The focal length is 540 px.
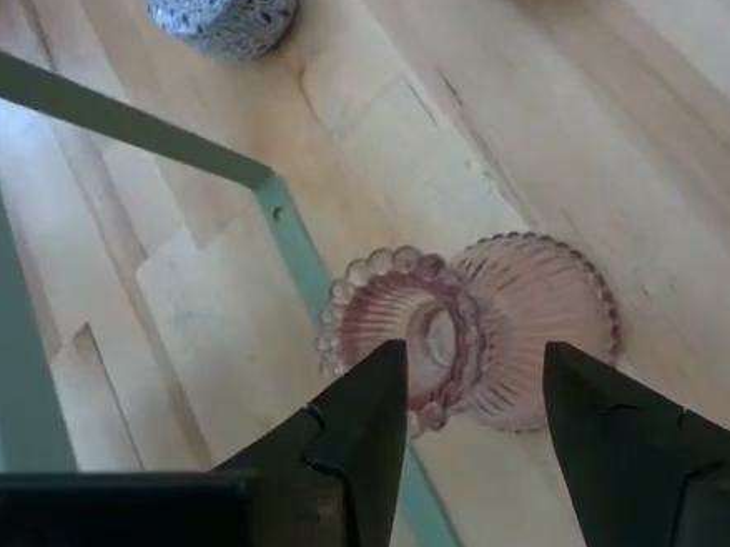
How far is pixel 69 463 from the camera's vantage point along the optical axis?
0.100 meters

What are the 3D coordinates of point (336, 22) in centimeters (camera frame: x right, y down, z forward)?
(-1.1, -10.7, 23.1)

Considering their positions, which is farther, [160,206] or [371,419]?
[160,206]

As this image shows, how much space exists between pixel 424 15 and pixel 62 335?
25.7cm

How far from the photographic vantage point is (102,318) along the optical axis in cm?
30.0

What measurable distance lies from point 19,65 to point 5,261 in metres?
0.066

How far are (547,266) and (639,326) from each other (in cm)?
3.4

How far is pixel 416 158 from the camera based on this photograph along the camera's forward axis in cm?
20.7

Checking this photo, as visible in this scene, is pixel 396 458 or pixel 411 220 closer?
pixel 396 458

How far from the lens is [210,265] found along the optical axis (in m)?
0.261

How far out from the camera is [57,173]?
331mm

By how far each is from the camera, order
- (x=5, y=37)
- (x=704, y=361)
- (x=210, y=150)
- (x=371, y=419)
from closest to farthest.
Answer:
1. (x=371, y=419)
2. (x=704, y=361)
3. (x=210, y=150)
4. (x=5, y=37)

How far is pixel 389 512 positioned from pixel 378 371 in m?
0.022

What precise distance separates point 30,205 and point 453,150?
0.895 feet

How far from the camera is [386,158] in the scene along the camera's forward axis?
214 millimetres

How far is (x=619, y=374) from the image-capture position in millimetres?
84

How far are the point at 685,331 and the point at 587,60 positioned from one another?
0.095 m

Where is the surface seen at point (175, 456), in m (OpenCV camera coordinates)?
(-0.088, 0.086, 0.264)

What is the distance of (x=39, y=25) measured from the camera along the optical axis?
0.354m

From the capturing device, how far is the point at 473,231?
0.631 feet

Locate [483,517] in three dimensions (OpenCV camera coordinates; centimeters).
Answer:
(4.1, 8.5, 18.3)

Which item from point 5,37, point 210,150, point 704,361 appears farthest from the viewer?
point 5,37

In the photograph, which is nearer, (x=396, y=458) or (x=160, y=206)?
(x=396, y=458)
